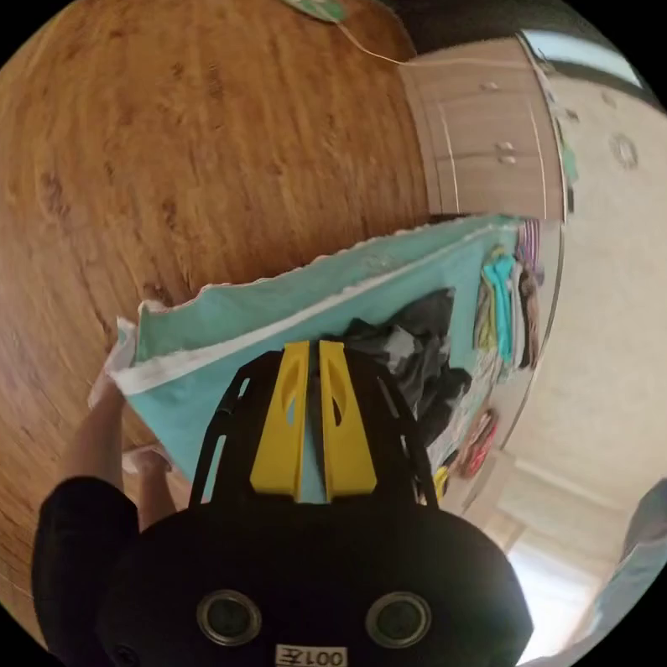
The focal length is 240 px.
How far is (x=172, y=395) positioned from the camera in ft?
0.45

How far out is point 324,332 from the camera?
216 millimetres

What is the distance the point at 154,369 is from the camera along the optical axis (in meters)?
0.13

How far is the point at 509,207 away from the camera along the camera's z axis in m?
1.11

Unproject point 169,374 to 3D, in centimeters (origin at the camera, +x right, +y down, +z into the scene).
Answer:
(-11.4, 2.7, 13.7)

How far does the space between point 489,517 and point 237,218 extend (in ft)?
9.95

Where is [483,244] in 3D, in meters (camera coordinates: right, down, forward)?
(0.454, -0.272, 0.606)

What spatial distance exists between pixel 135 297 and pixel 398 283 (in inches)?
25.64

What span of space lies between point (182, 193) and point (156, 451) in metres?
0.79

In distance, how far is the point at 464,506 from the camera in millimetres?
1740

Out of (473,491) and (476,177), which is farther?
(473,491)

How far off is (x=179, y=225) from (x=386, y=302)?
0.62 metres

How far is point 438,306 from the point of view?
353 millimetres

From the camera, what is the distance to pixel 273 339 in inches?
7.17

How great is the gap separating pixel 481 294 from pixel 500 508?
251.3 cm

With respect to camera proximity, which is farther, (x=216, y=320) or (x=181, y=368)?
(x=216, y=320)

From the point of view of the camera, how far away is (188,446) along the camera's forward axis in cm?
14.3

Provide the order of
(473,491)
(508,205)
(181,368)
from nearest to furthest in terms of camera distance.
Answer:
1. (181,368)
2. (508,205)
3. (473,491)

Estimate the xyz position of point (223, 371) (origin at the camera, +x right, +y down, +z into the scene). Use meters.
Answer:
(-0.080, 0.027, 0.158)

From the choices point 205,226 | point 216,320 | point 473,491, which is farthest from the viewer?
point 473,491

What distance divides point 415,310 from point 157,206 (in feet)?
2.25

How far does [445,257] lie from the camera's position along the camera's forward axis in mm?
390

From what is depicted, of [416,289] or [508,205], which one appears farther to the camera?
[508,205]
